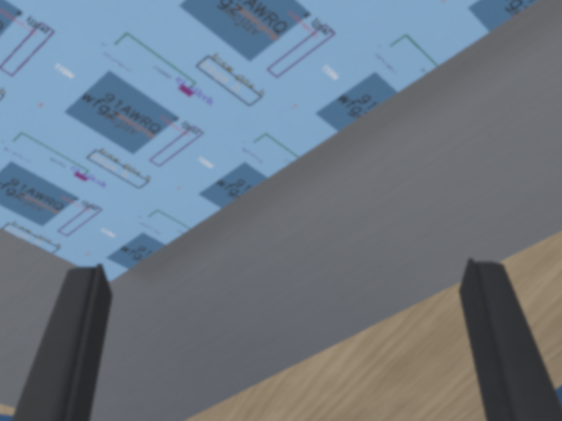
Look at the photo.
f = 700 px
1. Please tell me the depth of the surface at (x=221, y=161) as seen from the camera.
It's 0.223 metres away.
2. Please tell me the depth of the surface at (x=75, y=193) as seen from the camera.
It's 0.234 metres away.
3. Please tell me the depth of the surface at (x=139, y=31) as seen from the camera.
It's 0.184 metres away.
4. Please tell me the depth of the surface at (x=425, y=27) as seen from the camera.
It's 0.184 metres away.
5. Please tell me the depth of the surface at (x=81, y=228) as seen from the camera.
It's 0.249 metres away.
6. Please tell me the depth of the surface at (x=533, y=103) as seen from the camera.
It's 0.224 metres away.
